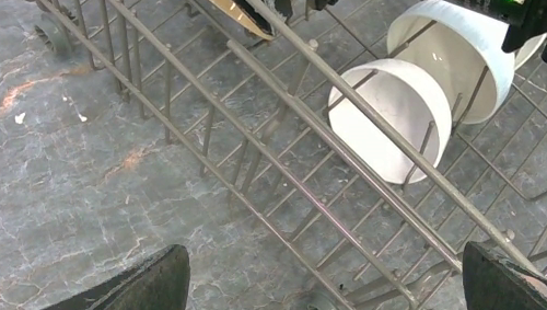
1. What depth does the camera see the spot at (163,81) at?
0.466 m
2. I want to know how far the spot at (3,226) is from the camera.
0.384 m
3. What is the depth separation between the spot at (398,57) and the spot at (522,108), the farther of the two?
0.085 m
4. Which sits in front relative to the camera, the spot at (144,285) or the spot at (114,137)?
the spot at (144,285)
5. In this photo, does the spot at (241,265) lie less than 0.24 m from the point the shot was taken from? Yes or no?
no
